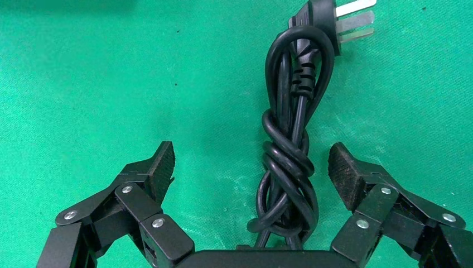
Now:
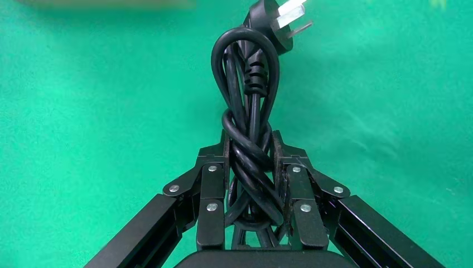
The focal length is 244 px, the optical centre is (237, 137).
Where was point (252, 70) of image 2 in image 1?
moved
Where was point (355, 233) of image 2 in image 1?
on the gripper
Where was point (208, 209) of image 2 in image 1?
on the gripper
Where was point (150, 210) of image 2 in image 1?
on the gripper
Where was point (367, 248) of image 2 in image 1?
on the gripper
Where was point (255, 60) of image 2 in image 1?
moved
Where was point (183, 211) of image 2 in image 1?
on the gripper
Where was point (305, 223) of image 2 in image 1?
on the gripper
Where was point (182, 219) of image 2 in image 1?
on the gripper
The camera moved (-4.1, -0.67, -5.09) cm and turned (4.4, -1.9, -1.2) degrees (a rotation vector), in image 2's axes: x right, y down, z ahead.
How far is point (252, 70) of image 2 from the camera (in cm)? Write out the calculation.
Same point in image 1: it moved, so can't triangulate
Estimated depth ≈ 14.0 cm
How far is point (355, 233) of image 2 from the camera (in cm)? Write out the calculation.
Same point in image 1: it moves with the camera, so can't triangulate
Estimated depth ≈ 9.4 cm
